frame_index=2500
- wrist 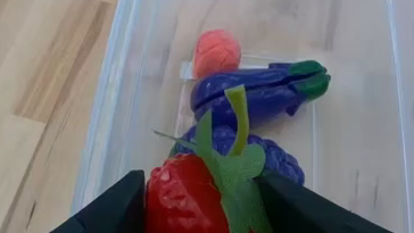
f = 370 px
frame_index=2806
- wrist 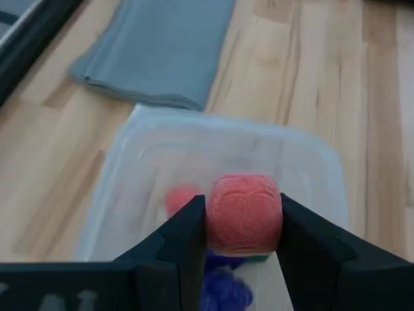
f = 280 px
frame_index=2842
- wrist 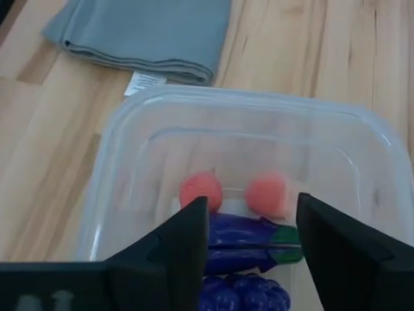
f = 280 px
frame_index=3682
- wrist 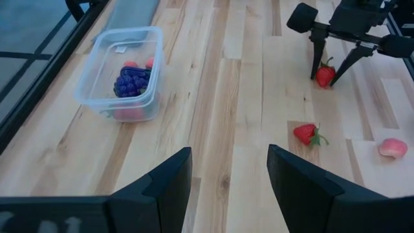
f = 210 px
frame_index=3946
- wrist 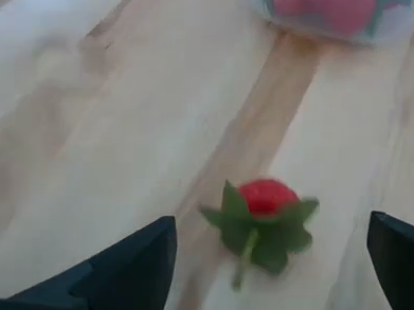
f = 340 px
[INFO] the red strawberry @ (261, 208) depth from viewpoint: 0.124 meters.
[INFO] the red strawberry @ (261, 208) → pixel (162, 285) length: 0.048 meters.
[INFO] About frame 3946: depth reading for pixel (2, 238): 0.148 meters.
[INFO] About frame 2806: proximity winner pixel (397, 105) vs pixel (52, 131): Pixel (52, 131).
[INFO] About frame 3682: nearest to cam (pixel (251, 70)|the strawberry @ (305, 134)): The strawberry @ (305, 134).
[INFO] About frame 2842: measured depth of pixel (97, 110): 0.203 meters.
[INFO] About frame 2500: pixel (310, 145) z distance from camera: 0.212 meters.
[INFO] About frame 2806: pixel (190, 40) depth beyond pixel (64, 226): 0.075 meters.
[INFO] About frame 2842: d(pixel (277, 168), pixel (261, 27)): 0.121 meters.
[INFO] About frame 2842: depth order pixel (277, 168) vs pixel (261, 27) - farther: Pixel (261, 27).
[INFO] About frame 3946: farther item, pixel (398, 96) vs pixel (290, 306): Pixel (398, 96).
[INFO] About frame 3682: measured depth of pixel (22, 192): 0.328 meters.
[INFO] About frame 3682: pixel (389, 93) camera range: 0.375 meters.
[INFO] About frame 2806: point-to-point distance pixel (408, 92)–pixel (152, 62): 0.269 meters.
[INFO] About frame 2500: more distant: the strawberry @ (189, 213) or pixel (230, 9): Pixel (230, 9).
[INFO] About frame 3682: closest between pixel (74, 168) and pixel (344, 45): Pixel (74, 168).
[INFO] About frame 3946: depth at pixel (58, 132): 0.175 meters.
